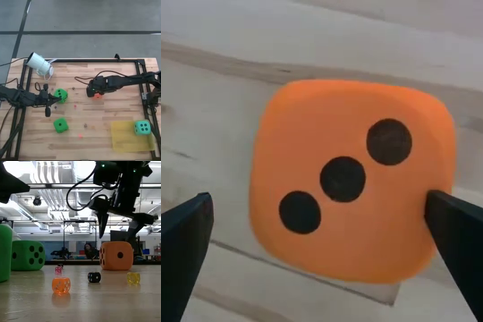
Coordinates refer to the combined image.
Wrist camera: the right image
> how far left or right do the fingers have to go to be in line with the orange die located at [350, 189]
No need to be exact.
right: 0.01 m
